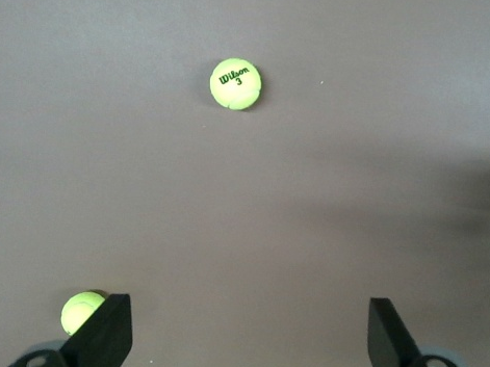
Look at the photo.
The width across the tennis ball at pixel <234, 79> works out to 6.6 cm.
